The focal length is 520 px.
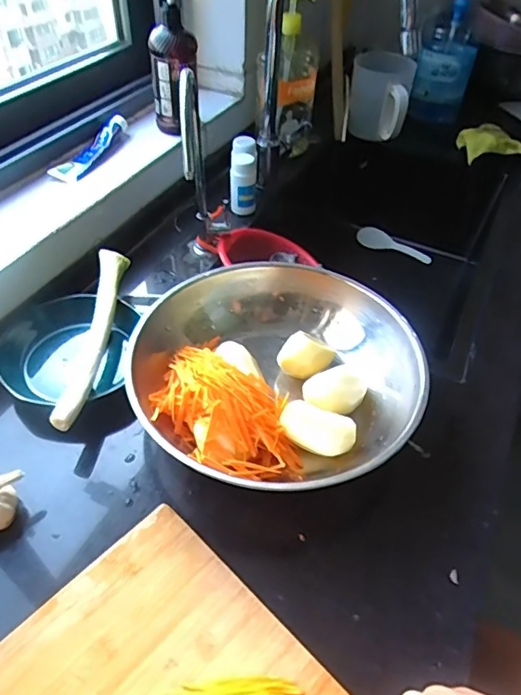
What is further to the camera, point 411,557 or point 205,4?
point 205,4

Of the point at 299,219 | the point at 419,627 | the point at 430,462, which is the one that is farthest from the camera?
the point at 299,219

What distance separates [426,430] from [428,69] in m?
0.90

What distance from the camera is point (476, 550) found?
48.2 cm

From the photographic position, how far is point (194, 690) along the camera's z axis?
0.38 m

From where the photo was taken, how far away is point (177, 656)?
1.297 feet

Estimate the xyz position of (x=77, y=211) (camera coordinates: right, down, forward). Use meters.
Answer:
(-0.247, -0.184, 0.698)

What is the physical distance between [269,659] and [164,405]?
252mm

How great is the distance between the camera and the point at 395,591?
453 millimetres

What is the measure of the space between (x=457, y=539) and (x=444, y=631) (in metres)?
0.09

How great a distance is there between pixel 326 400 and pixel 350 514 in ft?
0.38

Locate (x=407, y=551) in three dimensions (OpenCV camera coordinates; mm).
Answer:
(136, 190, 479)

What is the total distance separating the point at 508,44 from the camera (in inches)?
46.34

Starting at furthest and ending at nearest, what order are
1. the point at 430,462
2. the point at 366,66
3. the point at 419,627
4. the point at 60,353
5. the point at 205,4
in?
the point at 366,66, the point at 205,4, the point at 60,353, the point at 430,462, the point at 419,627

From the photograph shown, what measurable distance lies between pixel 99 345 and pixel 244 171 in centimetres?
40.1

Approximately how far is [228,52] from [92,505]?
0.82 meters

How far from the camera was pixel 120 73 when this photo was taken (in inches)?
39.15

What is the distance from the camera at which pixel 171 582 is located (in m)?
0.43

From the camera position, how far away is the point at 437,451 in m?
0.55

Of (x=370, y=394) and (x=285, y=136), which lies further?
(x=285, y=136)

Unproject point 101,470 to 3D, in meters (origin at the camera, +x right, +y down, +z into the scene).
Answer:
(-0.164, 0.127, 0.531)

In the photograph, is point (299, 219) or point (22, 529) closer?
point (22, 529)

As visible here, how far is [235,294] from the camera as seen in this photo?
2.116ft
